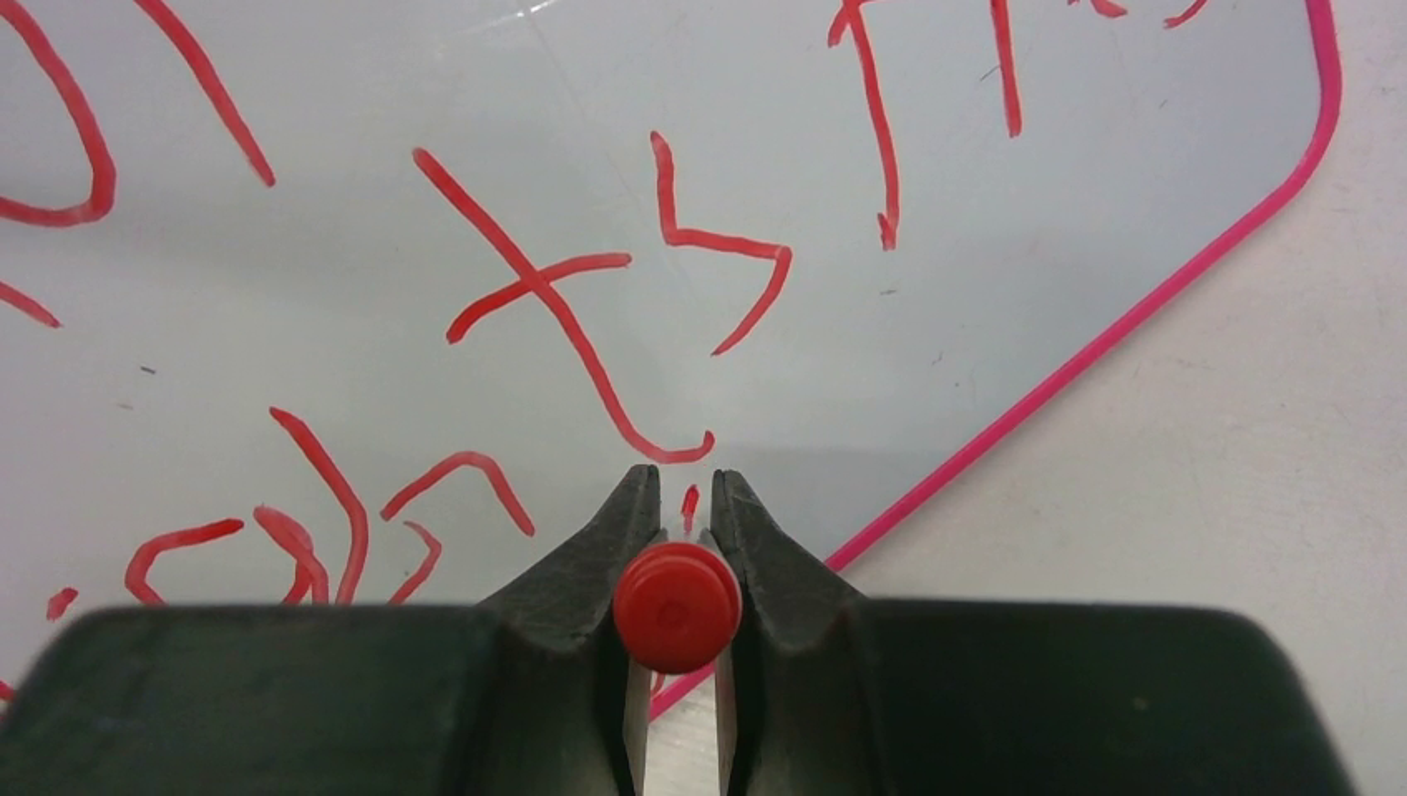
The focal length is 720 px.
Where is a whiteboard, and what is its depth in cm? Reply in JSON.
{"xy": [998, 299], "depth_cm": 18.2}
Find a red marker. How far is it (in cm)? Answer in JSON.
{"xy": [674, 604], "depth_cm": 7.8}
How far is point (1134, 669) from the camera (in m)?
0.032
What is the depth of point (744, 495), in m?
0.125
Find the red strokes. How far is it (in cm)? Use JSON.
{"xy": [548, 291], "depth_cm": 15.0}
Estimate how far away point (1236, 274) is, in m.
0.207
